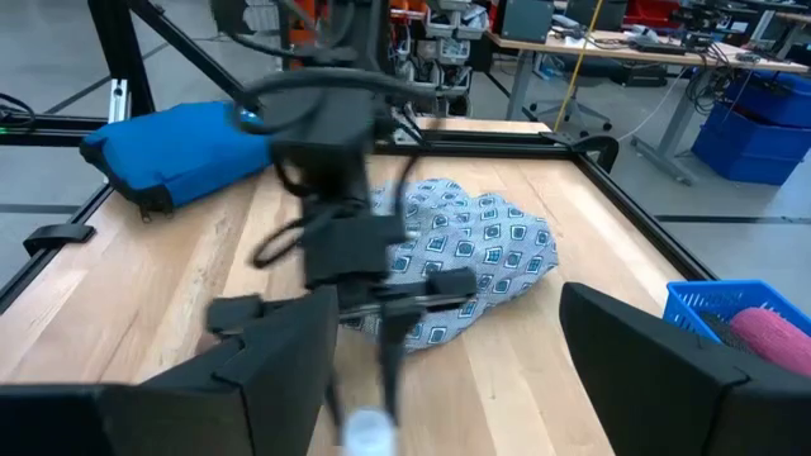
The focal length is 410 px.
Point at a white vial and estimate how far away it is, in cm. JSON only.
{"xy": [373, 419], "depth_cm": 27.0}
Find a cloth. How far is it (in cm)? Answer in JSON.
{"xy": [479, 234], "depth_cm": 42.3}
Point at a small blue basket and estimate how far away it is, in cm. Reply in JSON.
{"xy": [722, 298], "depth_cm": 41.2}
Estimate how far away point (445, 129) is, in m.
0.80
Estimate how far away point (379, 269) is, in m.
0.24
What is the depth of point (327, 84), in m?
0.25
